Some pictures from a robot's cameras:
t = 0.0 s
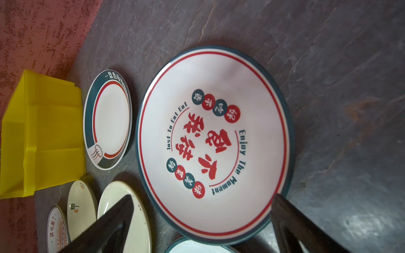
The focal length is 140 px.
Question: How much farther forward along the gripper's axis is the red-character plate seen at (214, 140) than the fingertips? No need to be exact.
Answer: around 0.08 m

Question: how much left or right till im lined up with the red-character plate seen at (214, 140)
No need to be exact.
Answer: 0.02 m right

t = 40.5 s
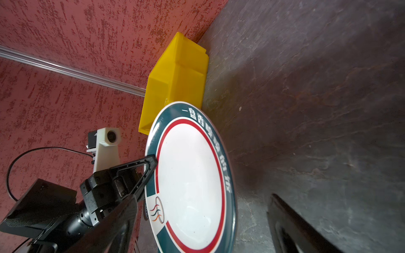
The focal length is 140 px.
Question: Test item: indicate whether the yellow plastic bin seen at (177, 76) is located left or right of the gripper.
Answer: left

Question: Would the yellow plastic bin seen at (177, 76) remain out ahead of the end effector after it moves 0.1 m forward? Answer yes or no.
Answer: yes

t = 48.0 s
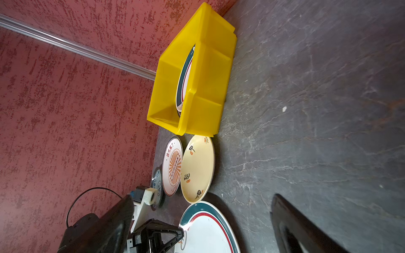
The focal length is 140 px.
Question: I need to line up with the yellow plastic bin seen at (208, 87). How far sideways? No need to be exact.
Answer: 0.02 m right

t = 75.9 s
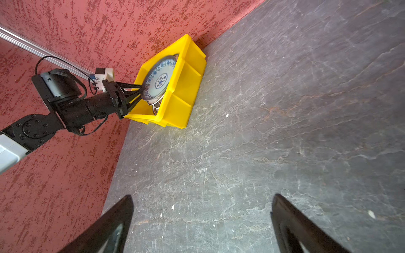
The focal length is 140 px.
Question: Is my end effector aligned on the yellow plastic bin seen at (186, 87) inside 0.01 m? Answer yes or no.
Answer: no

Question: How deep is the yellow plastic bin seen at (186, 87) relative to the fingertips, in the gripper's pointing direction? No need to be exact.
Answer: around 0.34 m

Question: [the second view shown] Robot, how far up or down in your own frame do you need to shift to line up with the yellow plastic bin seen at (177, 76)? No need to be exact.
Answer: 0.03 m up

